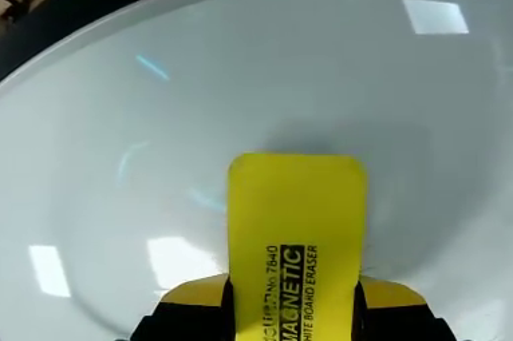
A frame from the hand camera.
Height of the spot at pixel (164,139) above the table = 0 millimetres.
